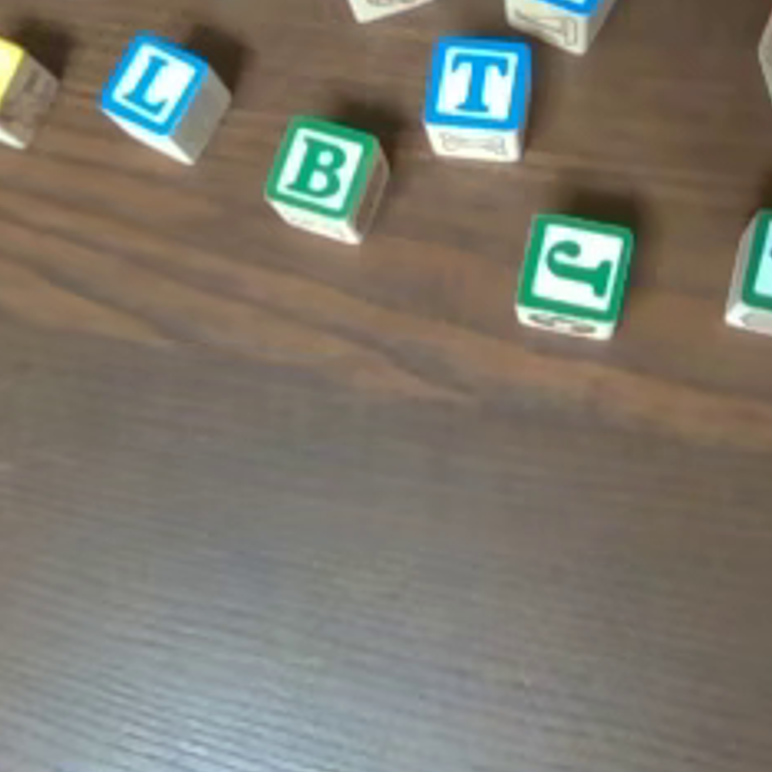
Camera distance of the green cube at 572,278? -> 12.6 in
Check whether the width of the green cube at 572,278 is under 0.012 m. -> no
